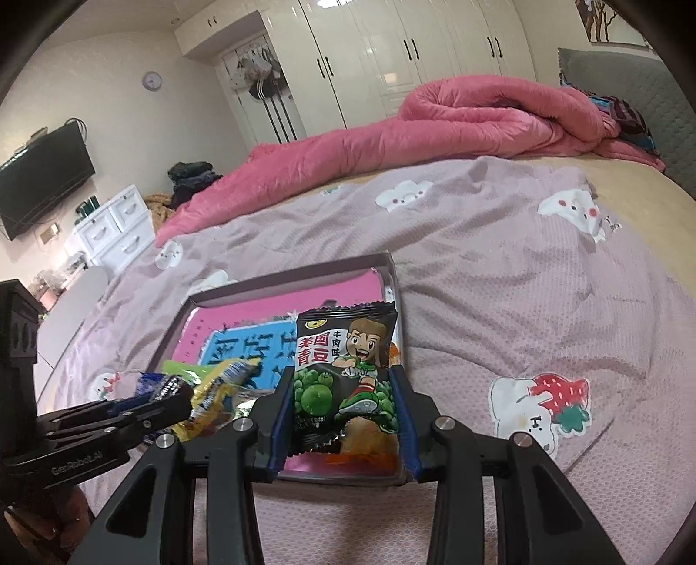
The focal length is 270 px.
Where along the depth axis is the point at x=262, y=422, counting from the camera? Approximately 80mm.
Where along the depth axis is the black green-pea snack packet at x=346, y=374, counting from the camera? Approximately 105mm.
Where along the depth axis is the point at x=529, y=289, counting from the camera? Approximately 215mm.
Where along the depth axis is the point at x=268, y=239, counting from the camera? Approximately 459mm.
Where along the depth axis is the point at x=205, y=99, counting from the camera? Approximately 2038mm.
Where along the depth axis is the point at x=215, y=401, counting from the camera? Approximately 208mm.
